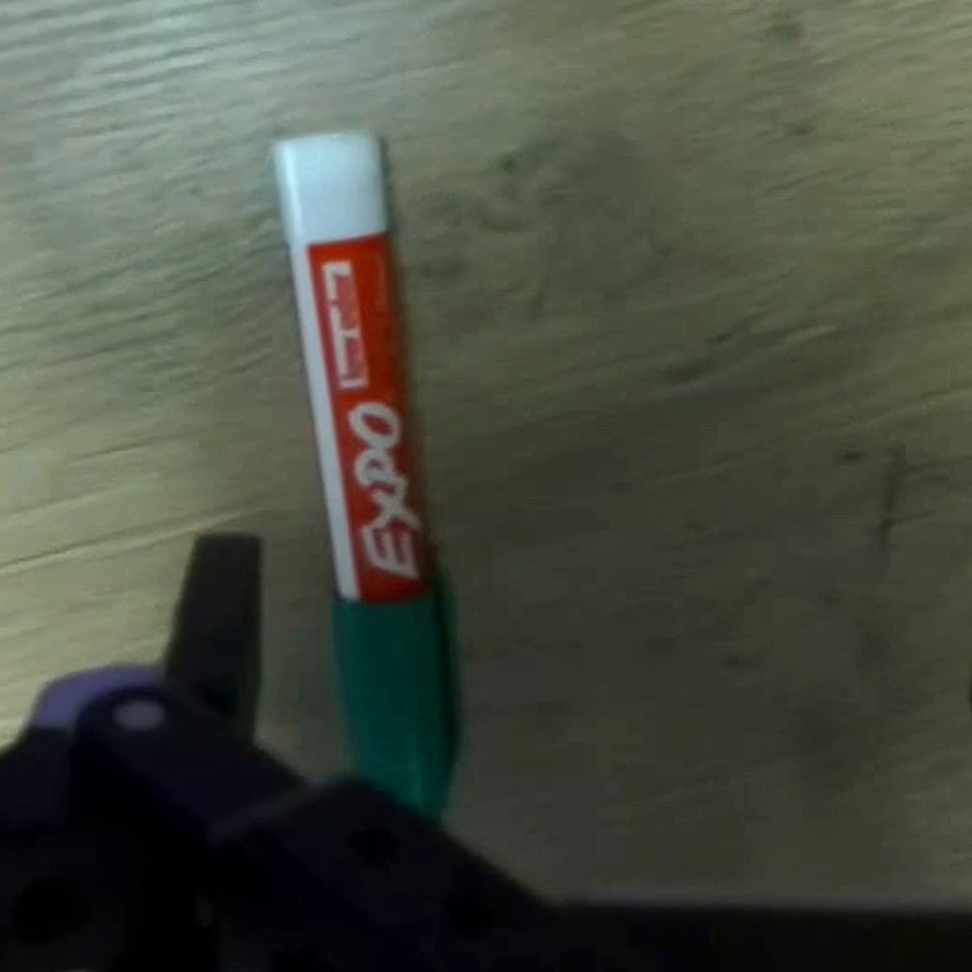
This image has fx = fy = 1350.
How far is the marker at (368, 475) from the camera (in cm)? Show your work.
True span ≈ 1.7 cm
Edge pixels: (323, 481), (418, 469)
Span in pixels = √((418 - 323)² + (481 - 469)²) = 96 px
Distance from the camera = focal length · true span / span in pixels = 1350 · 1.7 / 96 = 23.9 cm
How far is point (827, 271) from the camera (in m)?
0.243
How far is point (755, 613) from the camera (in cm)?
25.9
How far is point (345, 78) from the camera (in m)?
0.232
